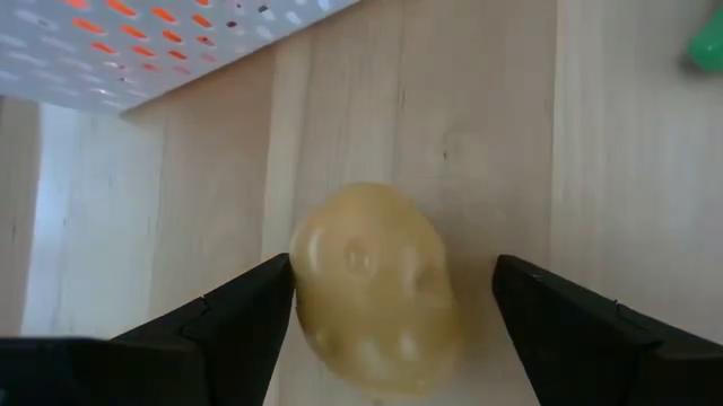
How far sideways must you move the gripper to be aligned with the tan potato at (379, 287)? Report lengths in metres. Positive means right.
-0.007
